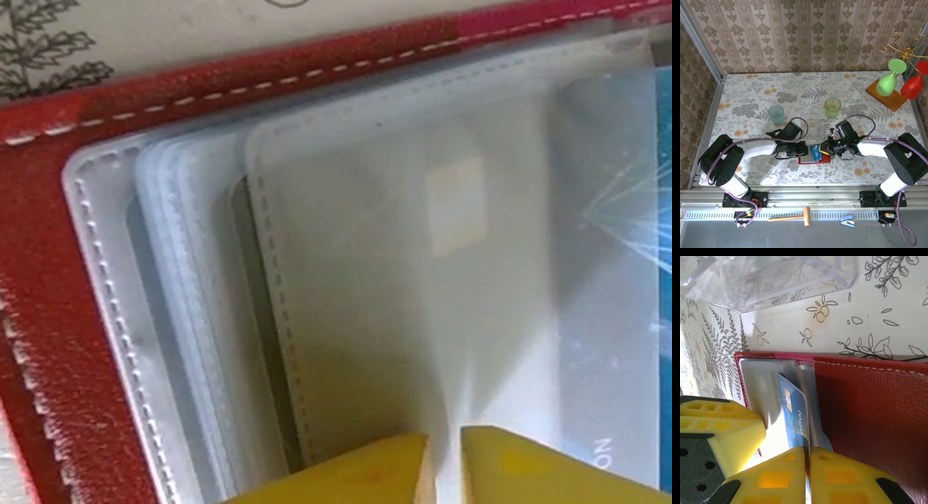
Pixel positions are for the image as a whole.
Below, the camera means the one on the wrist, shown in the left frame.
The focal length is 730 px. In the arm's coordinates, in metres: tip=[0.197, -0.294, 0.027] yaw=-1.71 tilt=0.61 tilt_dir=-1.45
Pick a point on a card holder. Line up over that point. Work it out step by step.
Card holder: at (6, 238)
Where the gripper would land: (390, 415)
Error right in the image: about -0.044 m
Error up in the image: about 0.037 m
Image right, in the arm's axes = (cos(yaw), sin(yaw)) = (cos(-1.71), sin(-1.71)) = (-0.139, -0.990)
Image up, in the arm's axes = (-sin(yaw), cos(yaw)) = (0.990, -0.139)
Move = error right * image right + error up * image up = -0.044 * (-0.139, -0.990) + 0.037 * (0.990, -0.139) = (0.043, 0.038) m
New position = tip + move = (0.197, -0.294) + (0.043, 0.038) = (0.240, -0.256) m
Distance to move = sqrt(0.043^2 + 0.038^2) = 0.057 m
Lined up to begin with (within 0.02 m)? 0.057 >= 0.02, so no
